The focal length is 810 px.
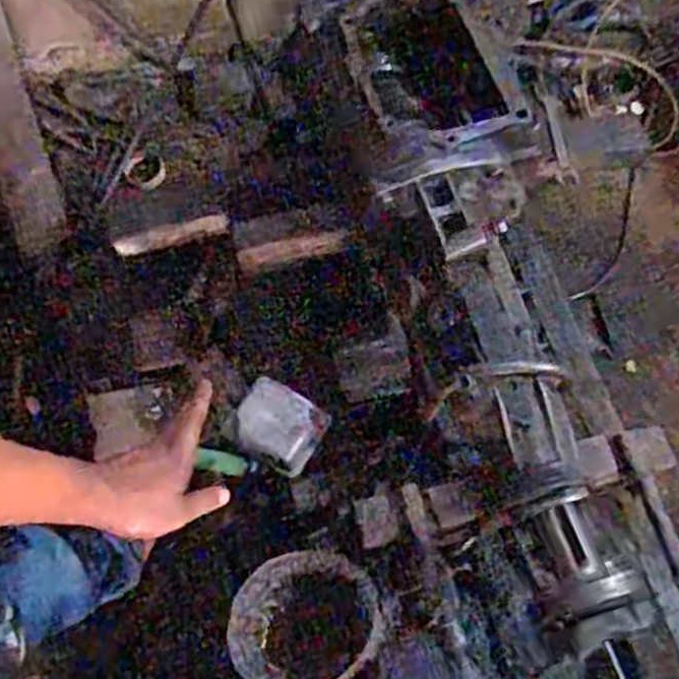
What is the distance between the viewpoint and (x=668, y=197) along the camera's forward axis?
5.534 feet

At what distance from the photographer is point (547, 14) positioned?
184.3cm

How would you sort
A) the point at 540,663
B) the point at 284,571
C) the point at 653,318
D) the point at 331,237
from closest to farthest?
1. the point at 540,663
2. the point at 284,571
3. the point at 331,237
4. the point at 653,318

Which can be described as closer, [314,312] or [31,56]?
[314,312]

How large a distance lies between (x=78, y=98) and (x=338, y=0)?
1.03 metres

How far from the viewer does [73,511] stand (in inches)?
21.29

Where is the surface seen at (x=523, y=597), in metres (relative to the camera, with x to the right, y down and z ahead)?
(0.148, 0.207, 0.649)

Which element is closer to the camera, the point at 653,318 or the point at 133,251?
the point at 133,251

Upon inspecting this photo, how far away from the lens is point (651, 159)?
1706 millimetres

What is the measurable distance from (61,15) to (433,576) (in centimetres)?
142.4

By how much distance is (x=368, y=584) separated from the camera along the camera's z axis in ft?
2.25

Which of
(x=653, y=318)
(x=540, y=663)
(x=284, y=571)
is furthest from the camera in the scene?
(x=653, y=318)

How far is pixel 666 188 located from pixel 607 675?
1.31 metres

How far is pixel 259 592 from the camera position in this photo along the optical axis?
0.69 m

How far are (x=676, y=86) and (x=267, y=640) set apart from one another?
1493 millimetres

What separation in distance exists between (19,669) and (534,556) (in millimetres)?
388

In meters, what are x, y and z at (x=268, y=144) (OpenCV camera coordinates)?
(-0.079, -0.217, 0.911)

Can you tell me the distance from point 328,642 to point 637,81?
147.6cm

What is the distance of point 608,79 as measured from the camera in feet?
5.72

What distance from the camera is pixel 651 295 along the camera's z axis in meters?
1.66

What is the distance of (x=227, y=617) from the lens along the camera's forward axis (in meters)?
0.69

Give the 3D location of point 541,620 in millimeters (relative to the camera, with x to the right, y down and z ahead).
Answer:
(159, 222, 636)
